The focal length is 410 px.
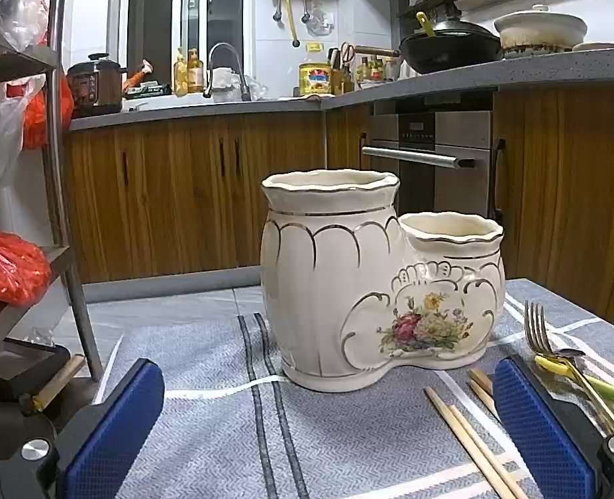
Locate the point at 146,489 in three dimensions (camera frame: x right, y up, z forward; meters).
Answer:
(-0.082, -0.119, 0.167)

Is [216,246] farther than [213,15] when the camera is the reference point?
No

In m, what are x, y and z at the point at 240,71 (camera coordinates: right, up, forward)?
(-0.367, 0.953, 2.033)

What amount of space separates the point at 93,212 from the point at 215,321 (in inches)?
56.39

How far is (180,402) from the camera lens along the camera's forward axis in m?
0.239

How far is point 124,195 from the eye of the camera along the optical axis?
1.528 metres

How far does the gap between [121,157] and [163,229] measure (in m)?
0.347

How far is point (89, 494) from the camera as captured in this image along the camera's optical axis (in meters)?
0.064

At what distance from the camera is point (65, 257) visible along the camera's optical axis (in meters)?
0.771

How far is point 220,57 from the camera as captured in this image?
1.990 m

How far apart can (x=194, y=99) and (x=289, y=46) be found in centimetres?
59.6

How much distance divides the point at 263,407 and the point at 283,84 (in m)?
2.093

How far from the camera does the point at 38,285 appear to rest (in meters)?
0.560

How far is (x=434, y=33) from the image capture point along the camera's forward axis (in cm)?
104.6

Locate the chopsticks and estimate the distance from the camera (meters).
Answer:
(497, 464), 0.176 meters

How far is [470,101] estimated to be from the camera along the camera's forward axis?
76.8 cm

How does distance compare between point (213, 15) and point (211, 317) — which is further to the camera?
point (213, 15)

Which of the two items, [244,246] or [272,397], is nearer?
[272,397]
